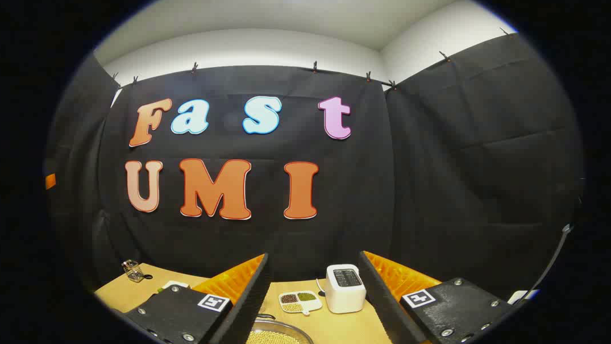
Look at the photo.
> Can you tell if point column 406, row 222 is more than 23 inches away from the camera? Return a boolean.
true
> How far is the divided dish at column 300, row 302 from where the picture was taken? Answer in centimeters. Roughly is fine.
52 centimeters
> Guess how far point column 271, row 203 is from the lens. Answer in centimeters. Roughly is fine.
83 centimeters
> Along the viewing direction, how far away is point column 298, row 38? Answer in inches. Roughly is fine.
57 inches
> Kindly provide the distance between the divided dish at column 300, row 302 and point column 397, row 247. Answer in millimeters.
649 millimeters
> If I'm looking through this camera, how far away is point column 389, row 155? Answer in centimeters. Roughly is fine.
102 centimeters
